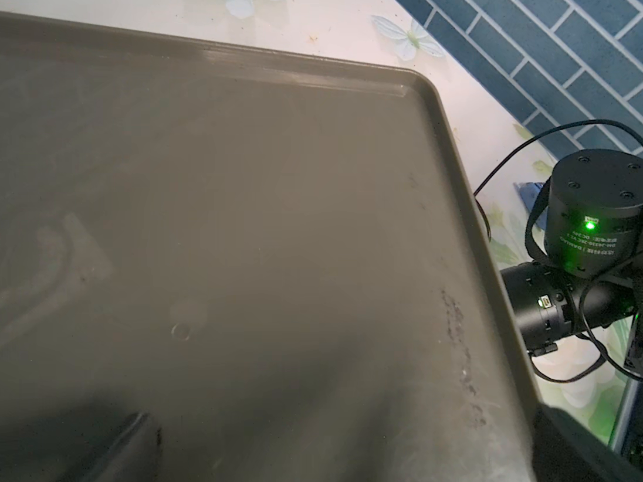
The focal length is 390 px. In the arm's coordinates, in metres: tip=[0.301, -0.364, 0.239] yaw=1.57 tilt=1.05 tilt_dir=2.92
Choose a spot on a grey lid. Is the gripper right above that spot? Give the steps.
Grey lid: at (108, 223)
Where the gripper would land: (318, 421)
Error right in the image ≈ -0.067 m
Error up in the image ≈ 0.048 m
Image right, in the arm's axes = (cos(yaw), sin(yaw)) = (cos(1.57), sin(1.57)) = (0.001, 1.000)
Image up, in the arm's axes = (-sin(yaw), cos(yaw)) = (-1.000, 0.001)
Move = error right · image right + error up · image up = -0.067 · (0.001, 1.000) + 0.048 · (-1.000, 0.001) = (-0.048, -0.067) m
New position = tip + move = (0.301, -0.364) + (-0.048, -0.067) = (0.253, -0.431) m
Distance to move = √((-0.048)² + (-0.067)²) = 0.082 m
Lined up (within 0.02 m)? 0.082 ≥ 0.02, so no
